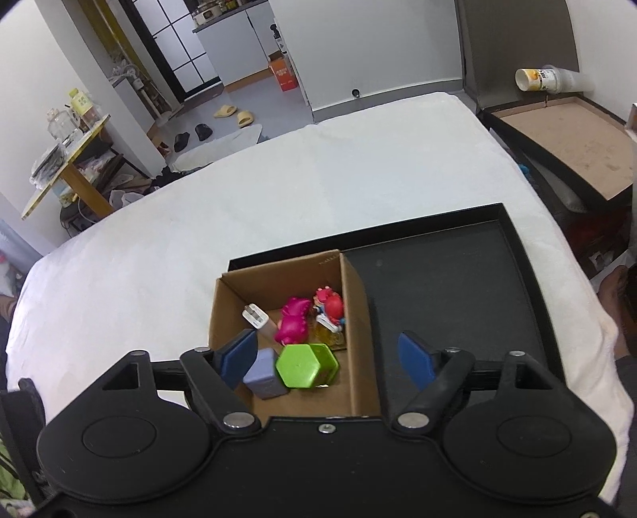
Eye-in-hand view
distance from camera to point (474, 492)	3 cm.
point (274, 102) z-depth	176 cm.
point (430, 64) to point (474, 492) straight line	165 cm.
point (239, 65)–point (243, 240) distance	234 cm.
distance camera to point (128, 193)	106 cm.
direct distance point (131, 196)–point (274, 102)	115 cm.
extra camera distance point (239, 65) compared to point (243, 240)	156 cm.
